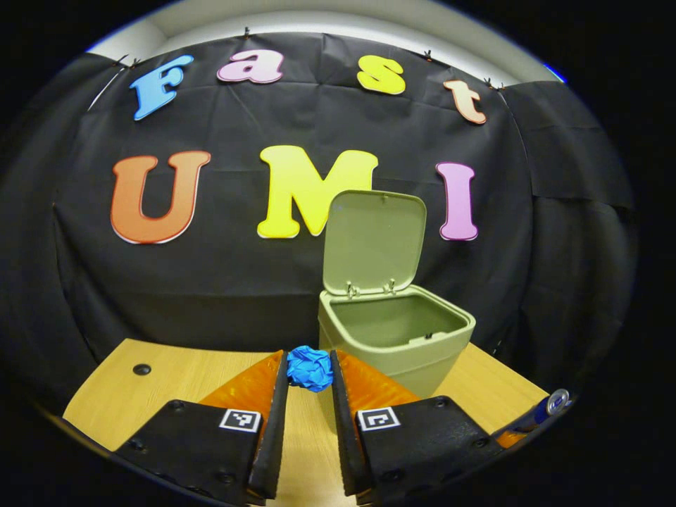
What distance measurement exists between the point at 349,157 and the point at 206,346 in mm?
723

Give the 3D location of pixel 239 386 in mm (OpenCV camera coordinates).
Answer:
(-45, 72, 82)

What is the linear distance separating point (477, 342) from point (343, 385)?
91.2 centimetres

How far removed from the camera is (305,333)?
0.582 meters

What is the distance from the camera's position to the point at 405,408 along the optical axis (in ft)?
0.204

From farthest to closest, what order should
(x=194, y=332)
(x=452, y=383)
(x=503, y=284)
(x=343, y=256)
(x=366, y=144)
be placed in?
(x=503, y=284) → (x=366, y=144) → (x=194, y=332) → (x=452, y=383) → (x=343, y=256)

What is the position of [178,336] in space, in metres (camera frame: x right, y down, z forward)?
(-0.425, 0.259, 0.457)

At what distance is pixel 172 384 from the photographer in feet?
1.014

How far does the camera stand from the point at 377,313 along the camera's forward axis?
39.8 centimetres

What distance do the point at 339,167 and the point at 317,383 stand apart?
597 millimetres

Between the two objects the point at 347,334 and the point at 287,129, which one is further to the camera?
the point at 287,129

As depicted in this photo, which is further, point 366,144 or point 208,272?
point 366,144

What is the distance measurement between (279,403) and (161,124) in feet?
2.517

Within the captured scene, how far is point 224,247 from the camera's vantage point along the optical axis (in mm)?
501

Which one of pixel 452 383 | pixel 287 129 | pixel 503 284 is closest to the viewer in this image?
pixel 452 383

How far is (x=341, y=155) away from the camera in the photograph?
0.586 meters

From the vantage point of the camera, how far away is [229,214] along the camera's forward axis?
19.81 inches

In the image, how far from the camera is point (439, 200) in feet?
2.107

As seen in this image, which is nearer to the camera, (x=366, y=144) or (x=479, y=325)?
(x=366, y=144)

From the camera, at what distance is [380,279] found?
0.390 meters

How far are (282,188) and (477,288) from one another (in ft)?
2.437

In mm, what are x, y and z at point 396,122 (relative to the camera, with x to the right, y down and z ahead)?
(206, -480, 602)

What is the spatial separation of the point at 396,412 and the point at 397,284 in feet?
1.164
